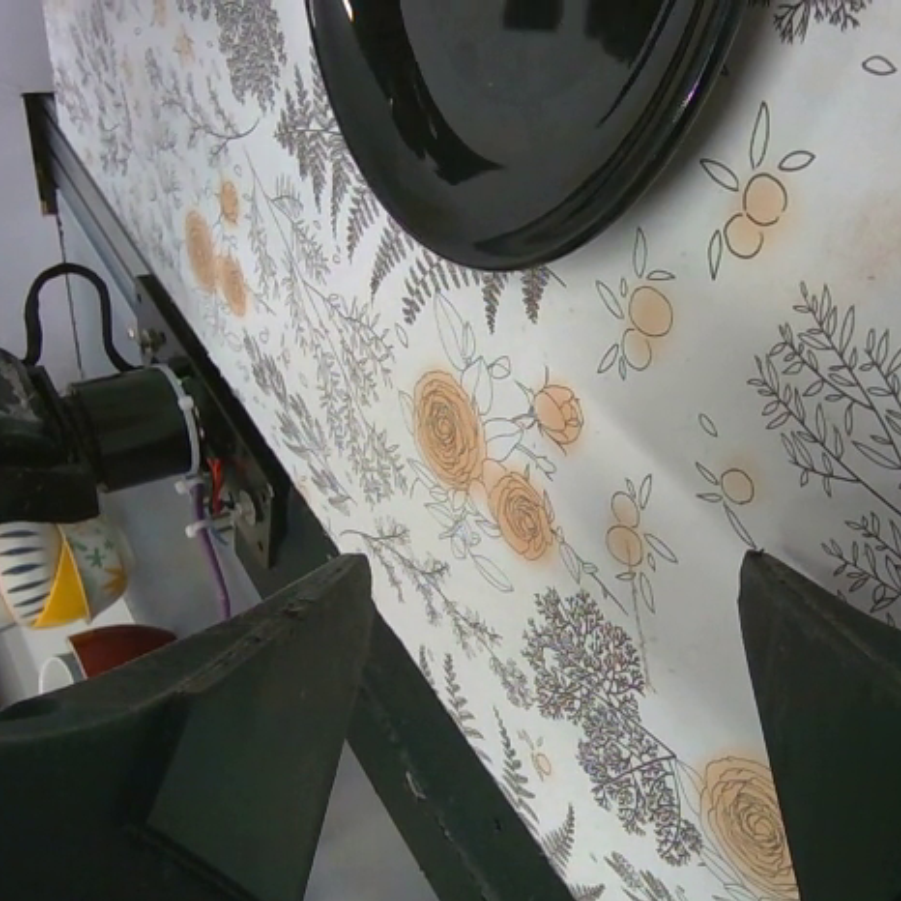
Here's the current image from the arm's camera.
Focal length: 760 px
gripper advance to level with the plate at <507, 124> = 9 centimetres
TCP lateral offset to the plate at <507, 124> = 1 centimetre left
